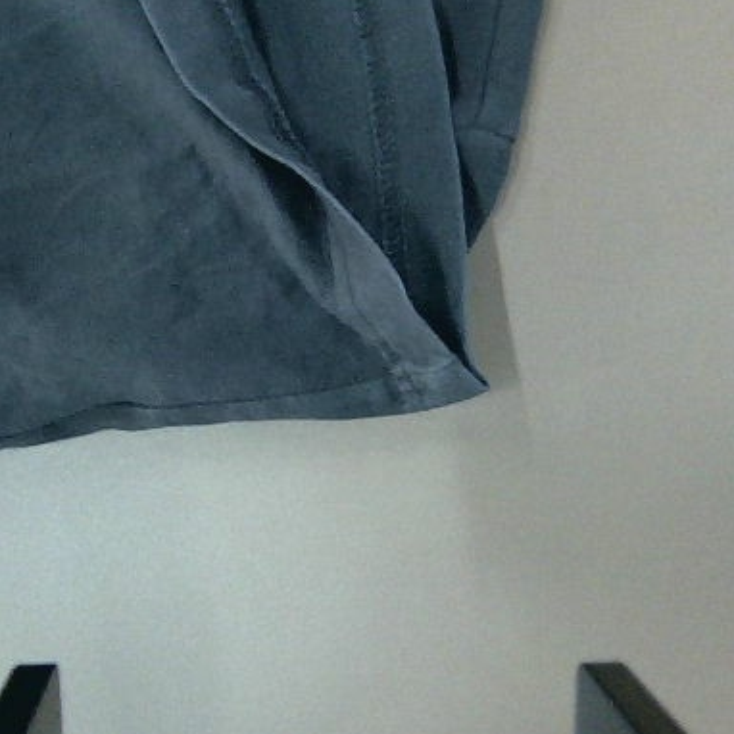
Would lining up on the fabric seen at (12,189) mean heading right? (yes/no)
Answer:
No.
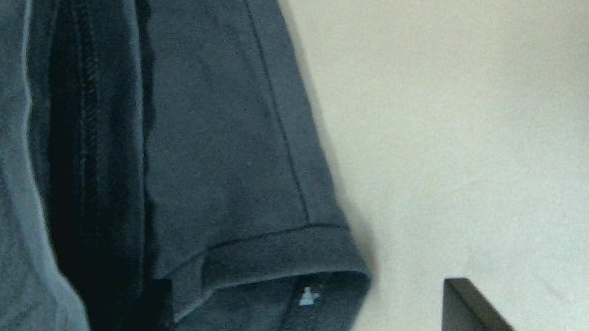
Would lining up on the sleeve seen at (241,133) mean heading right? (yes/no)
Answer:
No.
